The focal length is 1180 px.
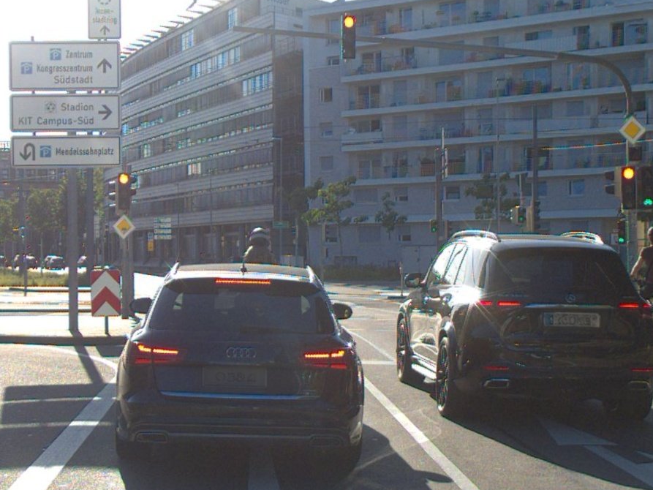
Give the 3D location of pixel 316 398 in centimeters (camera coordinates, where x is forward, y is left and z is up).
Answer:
(807, 7, -100)

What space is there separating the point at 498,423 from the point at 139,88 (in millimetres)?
12297

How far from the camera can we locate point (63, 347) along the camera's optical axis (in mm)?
18505

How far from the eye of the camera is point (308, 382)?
809cm

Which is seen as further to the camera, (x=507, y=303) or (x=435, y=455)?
(x=507, y=303)

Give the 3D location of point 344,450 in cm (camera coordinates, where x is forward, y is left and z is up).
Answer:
(856, -13, -142)

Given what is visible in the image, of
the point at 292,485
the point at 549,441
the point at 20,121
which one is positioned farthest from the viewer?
the point at 20,121

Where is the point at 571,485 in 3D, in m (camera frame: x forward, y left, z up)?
(8.24, -1.69, -1.58)

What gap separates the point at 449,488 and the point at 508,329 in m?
3.14

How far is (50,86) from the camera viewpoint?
21087 millimetres

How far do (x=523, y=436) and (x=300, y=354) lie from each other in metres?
3.21

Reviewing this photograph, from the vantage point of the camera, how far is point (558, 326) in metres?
10.9

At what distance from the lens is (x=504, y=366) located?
10885 mm

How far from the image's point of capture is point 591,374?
10905 mm

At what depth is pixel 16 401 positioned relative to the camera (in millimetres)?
12202

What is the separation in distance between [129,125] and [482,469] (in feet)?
45.3

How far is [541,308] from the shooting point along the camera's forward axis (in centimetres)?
1098

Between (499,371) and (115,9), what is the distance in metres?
12.7

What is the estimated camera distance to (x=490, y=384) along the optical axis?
10926mm

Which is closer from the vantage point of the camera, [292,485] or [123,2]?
[292,485]

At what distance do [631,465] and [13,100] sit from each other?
1499cm

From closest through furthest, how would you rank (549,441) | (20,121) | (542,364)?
(549,441) → (542,364) → (20,121)

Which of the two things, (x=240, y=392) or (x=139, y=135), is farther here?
(x=139, y=135)
